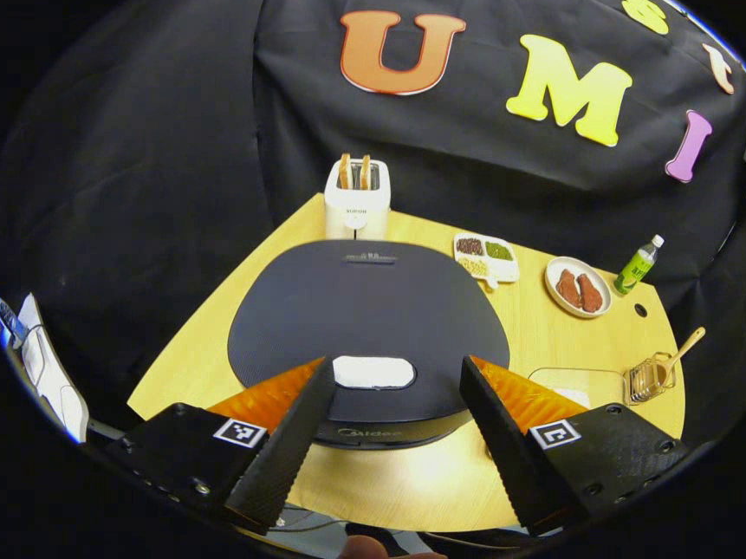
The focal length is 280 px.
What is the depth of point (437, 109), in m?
0.599
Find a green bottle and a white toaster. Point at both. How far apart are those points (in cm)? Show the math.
Green bottle: pixel (638, 267), depth ≈ 47.9 cm
White toaster: pixel (357, 209), depth ≈ 43.0 cm
Offset across the image ≈ 63.2 cm
Depth offset = 47.9 - 43.0 = 4.9 cm
Straight-line distance = sqrt(offset across the image^2 + depth offset^2) = sqrt(63.2^2 + 4.9^2) = 63.4 cm
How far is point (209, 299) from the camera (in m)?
0.392
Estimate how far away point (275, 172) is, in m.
0.755
